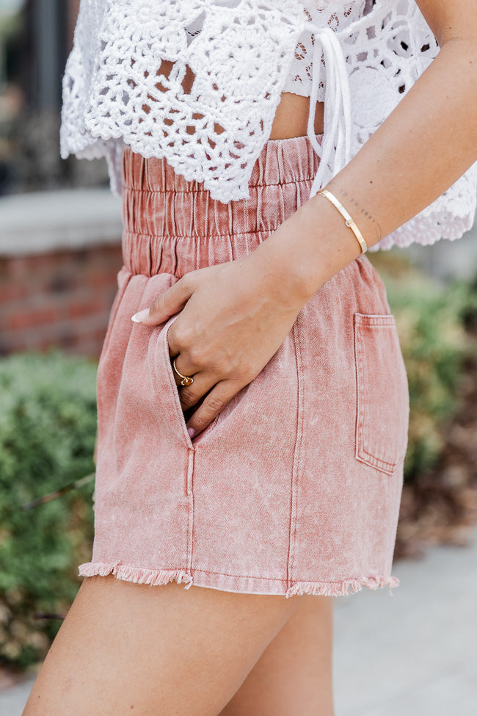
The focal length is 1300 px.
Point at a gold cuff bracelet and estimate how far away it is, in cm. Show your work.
Location: (346, 218)
Edge pixels: (324, 189), (367, 250)
Span in pixels = √((367 - 324)² + (250 - 189)²) = 75 px
Physical span ≈ 5.8 cm
Depth = focal length · physical span / span in pixels = 1300 · 5.8 / 75 = 100.5 cm
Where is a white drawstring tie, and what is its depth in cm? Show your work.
Location: (332, 106)
Edge pixels: (327, 28), (332, 178)
Span in pixels = √((332 - 327)² + (178 - 28)²) = 150 px
Physical span ≈ 12.7 cm
Depth = focal length · physical span / span in pixels = 1300 · 12.7 / 150 = 110.1 cm
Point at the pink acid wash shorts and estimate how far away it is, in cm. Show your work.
Location: (274, 434)
Edge pixels: (200, 184), (274, 592)
Span in pixels = √((274 - 200)² + (592 - 184)²) = 415 px
Physical span ≈ 34.6 cm
Depth = focal length · physical span / span in pixels = 1300 · 34.6 / 415 = 108.4 cm
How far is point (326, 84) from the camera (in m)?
1.113
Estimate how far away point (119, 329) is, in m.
1.161
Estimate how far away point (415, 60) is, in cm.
119.0
